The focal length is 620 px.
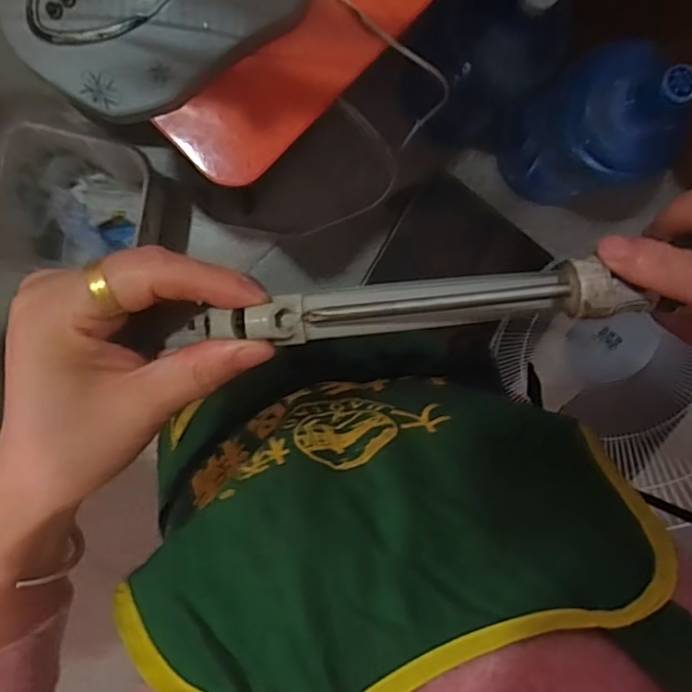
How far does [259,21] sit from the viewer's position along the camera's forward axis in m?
0.639

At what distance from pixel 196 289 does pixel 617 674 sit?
19.8 cm

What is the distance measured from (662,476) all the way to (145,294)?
718 millimetres

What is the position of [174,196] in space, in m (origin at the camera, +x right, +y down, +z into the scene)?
(-0.344, -0.300, 1.242)

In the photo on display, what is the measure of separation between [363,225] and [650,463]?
75.4 cm

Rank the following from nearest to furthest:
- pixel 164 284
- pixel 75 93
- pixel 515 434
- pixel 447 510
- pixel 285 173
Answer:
pixel 164 284, pixel 447 510, pixel 515 434, pixel 75 93, pixel 285 173

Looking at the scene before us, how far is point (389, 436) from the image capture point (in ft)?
1.137

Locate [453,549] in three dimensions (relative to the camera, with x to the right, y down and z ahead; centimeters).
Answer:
(4.5, 8.6, 26.1)

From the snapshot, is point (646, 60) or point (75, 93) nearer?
point (75, 93)

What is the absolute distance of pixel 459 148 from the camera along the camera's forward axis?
1279 millimetres

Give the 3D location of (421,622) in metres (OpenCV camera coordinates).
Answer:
(0.028, 0.103, 0.230)

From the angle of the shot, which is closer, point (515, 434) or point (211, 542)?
point (211, 542)

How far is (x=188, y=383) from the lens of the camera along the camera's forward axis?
0.226 meters

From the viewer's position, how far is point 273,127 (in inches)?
26.78

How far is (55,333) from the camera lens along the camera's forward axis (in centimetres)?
20.3

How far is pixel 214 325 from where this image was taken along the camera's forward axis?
22.7cm

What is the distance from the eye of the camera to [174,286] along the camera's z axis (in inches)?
8.32

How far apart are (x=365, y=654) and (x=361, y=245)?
115.8cm

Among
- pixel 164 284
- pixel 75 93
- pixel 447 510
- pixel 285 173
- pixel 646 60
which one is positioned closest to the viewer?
pixel 164 284

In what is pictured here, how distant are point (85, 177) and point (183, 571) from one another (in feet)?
3.565

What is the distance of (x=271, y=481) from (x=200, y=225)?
40.95 inches

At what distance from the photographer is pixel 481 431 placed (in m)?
0.353
